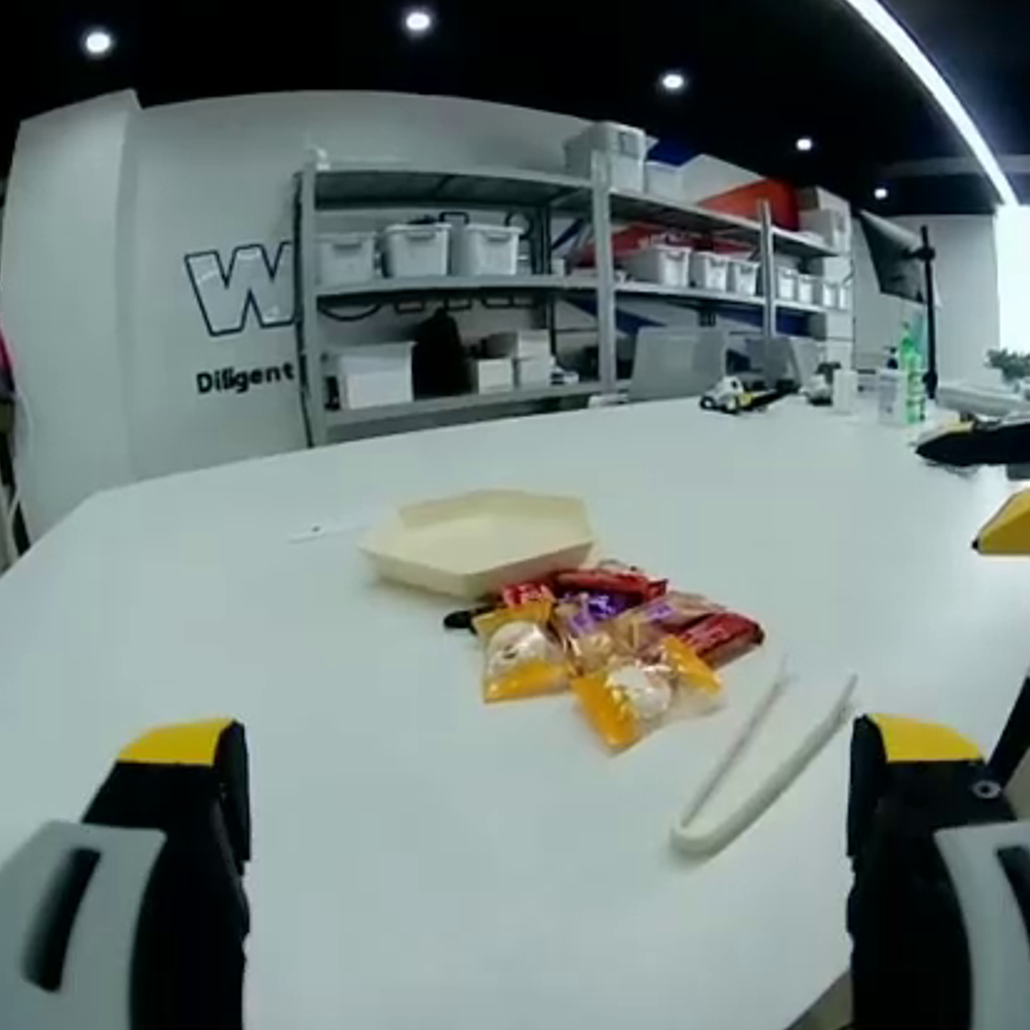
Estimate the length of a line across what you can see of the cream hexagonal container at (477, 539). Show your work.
Real size ≈ 19.7 cm
Opposite edges: (371, 565), (589, 522)
Apparent size = sqrt((589 - 371)^2 + (565 - 522)^2) = 222 px
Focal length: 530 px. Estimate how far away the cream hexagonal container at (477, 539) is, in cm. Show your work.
Distance from the camera = focal length * real size / apparent size = 530 * 19.7 / 222 = 47.0 cm
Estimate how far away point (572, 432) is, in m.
1.070
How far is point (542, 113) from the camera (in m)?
2.793
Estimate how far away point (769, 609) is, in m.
0.351
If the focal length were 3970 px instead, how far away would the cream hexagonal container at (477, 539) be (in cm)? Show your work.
Distance from the camera = focal length * real size / apparent size = 3970 * 19.7 / 222 = 352.3 cm
